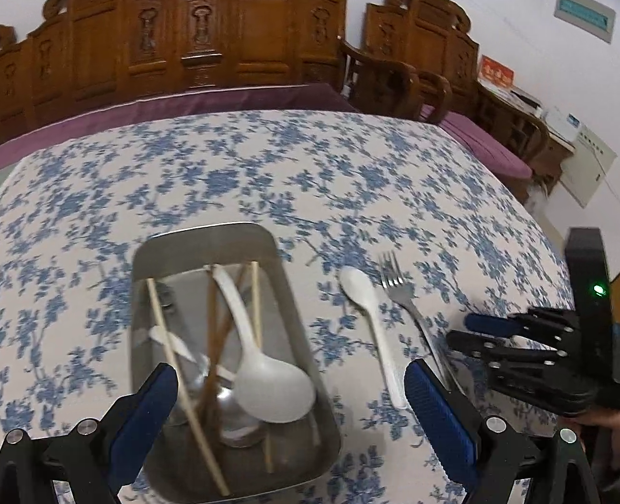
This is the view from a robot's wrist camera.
<question>which one is more distant the point at (177, 461) or the point at (318, 150)</question>
<answer>the point at (318, 150)</answer>
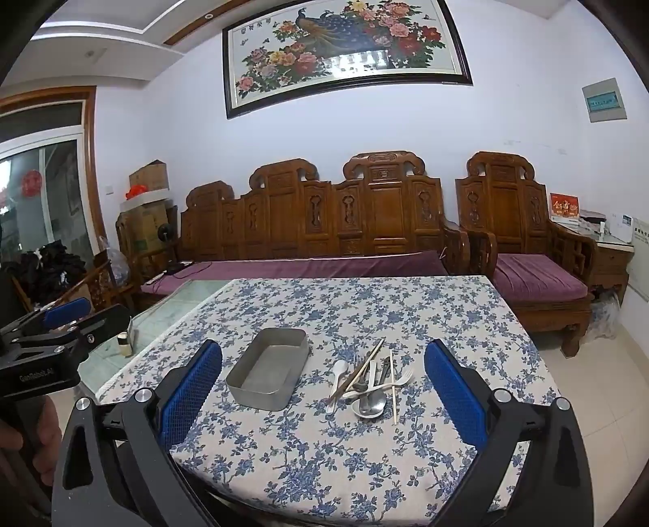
<question>which one is more distant the point at (110, 286) or the point at (186, 216)</question>
<answer>the point at (186, 216)</answer>
